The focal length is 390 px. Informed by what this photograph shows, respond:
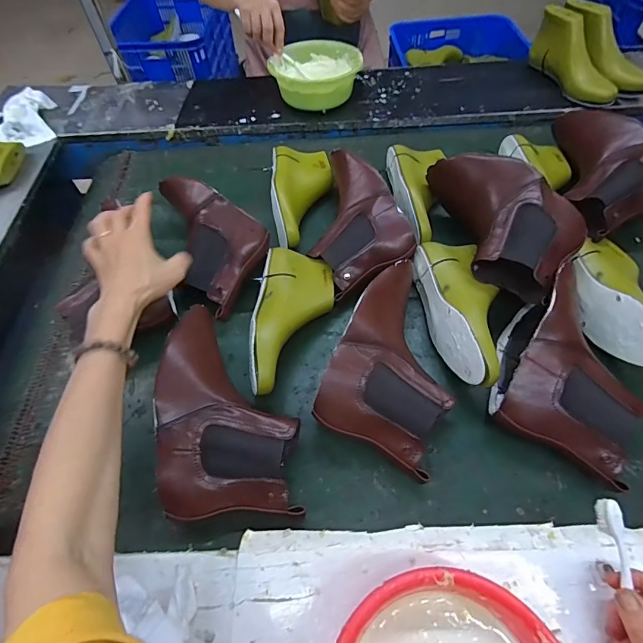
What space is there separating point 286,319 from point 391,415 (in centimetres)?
18.9

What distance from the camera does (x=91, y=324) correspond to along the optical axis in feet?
1.31

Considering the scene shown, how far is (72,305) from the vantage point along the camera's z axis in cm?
56.1

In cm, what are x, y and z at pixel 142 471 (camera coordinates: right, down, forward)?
(-22.9, 19.2, 50.3)

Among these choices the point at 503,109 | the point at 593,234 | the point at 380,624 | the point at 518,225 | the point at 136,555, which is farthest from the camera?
the point at 503,109

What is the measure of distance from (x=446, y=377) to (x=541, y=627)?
278 millimetres

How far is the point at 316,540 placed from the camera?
40.9cm

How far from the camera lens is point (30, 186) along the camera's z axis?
0.76 meters

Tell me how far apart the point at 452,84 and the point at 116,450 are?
3.160ft

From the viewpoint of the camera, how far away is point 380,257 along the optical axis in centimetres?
58.4

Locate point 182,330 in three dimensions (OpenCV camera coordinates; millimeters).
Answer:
(-174, 12, 491)

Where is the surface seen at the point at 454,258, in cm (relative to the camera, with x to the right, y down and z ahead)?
(19.7, -9.4, 58.1)

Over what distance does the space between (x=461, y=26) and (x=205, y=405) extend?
1650mm

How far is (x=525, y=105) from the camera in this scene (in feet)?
2.67

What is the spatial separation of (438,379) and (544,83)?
740mm

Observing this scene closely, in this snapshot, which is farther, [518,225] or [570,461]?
[518,225]

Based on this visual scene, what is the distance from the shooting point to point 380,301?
504 mm

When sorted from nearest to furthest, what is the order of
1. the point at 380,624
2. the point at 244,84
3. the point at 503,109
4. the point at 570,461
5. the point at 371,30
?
the point at 380,624
the point at 570,461
the point at 503,109
the point at 244,84
the point at 371,30

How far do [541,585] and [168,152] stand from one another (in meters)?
0.93

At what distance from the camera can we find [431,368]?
1.784ft

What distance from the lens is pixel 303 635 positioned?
36.5 centimetres

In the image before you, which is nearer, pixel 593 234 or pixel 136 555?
pixel 136 555

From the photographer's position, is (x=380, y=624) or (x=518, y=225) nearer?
(x=380, y=624)
